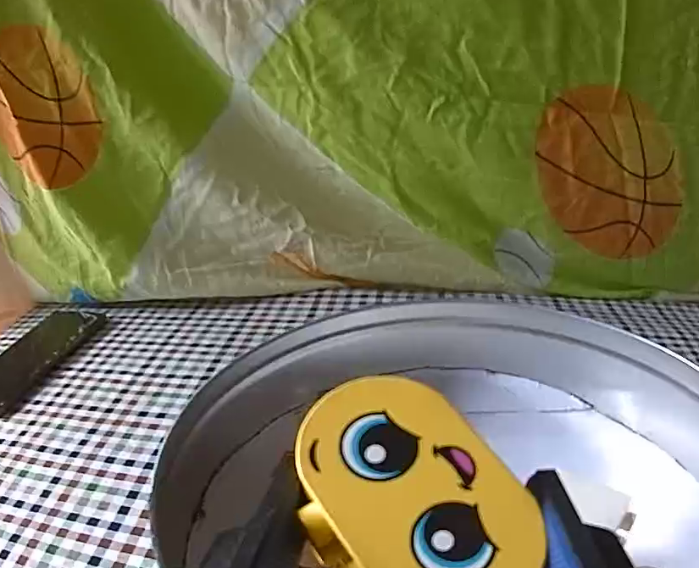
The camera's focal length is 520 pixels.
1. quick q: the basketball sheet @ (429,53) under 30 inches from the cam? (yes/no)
yes
